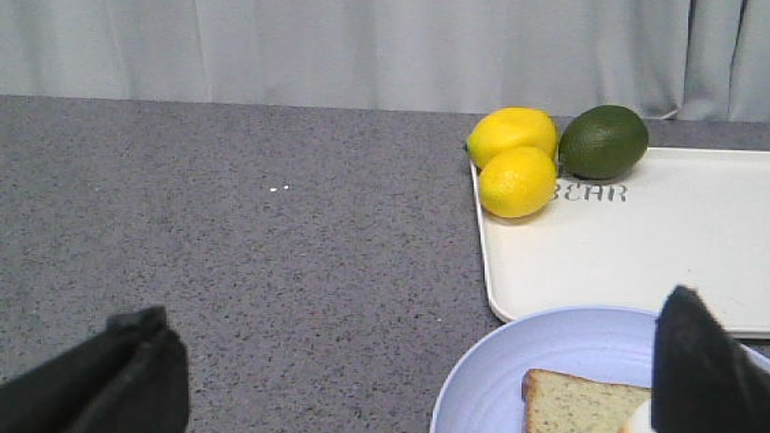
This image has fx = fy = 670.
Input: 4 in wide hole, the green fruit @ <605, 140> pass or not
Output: yes
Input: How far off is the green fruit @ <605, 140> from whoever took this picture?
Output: 23.4 in
